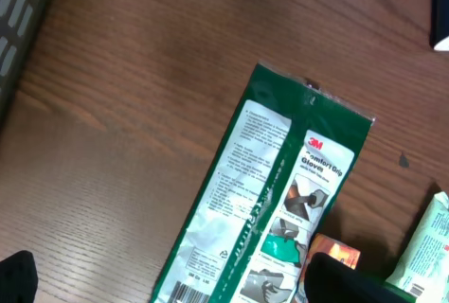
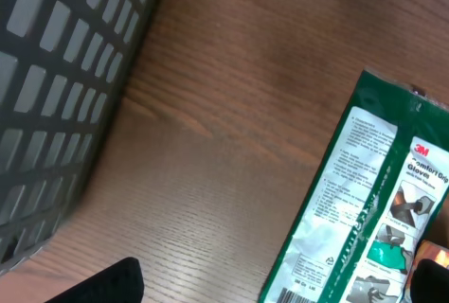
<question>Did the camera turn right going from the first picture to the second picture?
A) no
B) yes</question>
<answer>A</answer>
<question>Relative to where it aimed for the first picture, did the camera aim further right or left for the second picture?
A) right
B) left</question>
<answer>B</answer>
